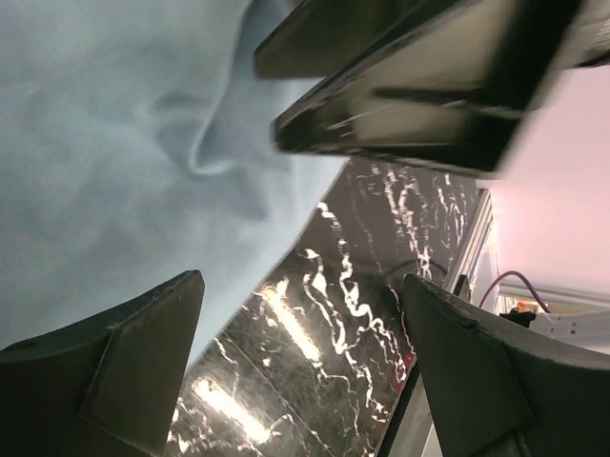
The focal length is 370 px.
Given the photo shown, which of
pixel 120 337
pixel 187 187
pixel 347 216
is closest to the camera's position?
pixel 120 337

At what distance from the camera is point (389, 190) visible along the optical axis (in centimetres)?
40.6

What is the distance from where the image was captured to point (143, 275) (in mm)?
193

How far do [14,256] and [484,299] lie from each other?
31.90 inches

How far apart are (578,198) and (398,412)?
51.9 centimetres

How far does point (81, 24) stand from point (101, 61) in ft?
0.050

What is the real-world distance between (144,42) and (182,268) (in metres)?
0.116

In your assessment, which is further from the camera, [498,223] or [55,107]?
[498,223]

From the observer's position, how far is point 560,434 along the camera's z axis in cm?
6.1

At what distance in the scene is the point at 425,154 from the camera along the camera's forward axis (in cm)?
13.0

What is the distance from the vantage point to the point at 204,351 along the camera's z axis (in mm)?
229

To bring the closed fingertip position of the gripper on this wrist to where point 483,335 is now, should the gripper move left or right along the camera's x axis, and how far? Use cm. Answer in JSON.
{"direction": "right", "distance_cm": 4.3}

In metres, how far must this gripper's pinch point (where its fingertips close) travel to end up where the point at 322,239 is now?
0.169

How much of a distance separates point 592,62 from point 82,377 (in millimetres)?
196

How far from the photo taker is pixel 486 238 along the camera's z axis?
75.8 centimetres

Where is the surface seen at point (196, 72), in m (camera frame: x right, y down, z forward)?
(-0.058, -0.084, 0.196)

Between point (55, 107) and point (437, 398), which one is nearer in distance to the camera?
point (437, 398)

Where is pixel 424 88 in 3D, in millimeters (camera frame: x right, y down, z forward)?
(37, -45, 116)

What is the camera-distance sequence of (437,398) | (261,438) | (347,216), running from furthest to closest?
(347,216), (261,438), (437,398)

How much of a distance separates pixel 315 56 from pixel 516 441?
6.45 inches

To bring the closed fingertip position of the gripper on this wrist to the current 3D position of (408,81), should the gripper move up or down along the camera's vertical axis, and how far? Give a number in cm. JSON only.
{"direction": "up", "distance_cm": 6.6}

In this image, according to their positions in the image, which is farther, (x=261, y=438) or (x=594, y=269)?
(x=594, y=269)

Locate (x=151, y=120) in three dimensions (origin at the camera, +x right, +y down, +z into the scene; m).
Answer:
(-0.078, -0.056, 0.186)

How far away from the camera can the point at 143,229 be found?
191mm

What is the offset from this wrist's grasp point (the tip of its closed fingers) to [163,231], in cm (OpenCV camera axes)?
(-7.5, -1.9, 5.0)

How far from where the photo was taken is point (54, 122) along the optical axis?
0.156m

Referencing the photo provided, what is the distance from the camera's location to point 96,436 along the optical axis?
0.248 ft
